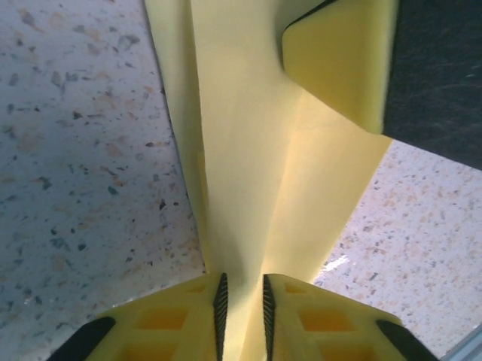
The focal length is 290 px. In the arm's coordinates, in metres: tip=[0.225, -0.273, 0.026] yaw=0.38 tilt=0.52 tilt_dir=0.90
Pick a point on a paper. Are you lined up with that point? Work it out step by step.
Paper: pixel (290, 167)
Where the gripper would land: (225, 264)
Error right in the picture ≈ 0.026 m
Error up in the picture ≈ 0.034 m
Picture right, in the arm's axes = (cos(yaw), sin(yaw)) = (cos(0.38), sin(0.38)) = (0.929, 0.371)
Picture up, in the arm's axes = (-sin(yaw), cos(yaw)) = (-0.371, 0.929)
Move = error right × picture right + error up × picture up = 0.026 × (0.929, 0.371) + 0.034 × (-0.371, 0.929) = (0.012, 0.041) m
Target = tip + move = (0.225, -0.273) + (0.012, 0.041) = (0.237, -0.232) m
Distance to move = √(0.012² + 0.041²) = 0.043 m
Lined up (within 0.02 m)? 0.043 ≥ 0.02, so no
